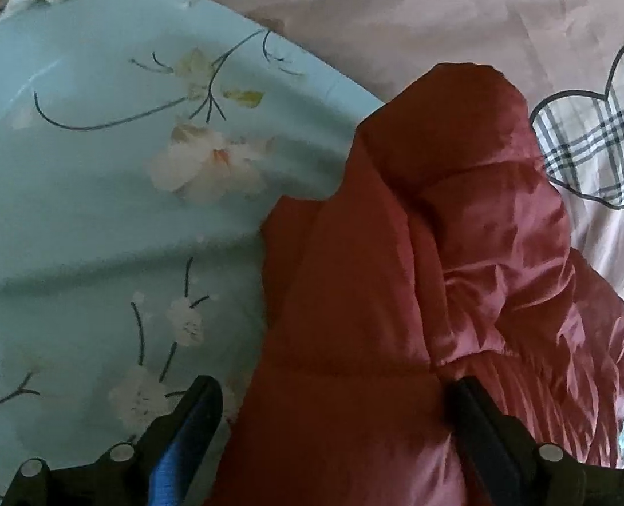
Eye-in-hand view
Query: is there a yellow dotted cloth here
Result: No
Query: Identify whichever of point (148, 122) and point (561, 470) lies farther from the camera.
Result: point (148, 122)
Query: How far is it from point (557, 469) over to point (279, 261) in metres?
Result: 0.153
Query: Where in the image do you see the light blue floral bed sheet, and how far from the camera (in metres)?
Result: (67, 169), 0.139 m
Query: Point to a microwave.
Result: Can't see any microwave
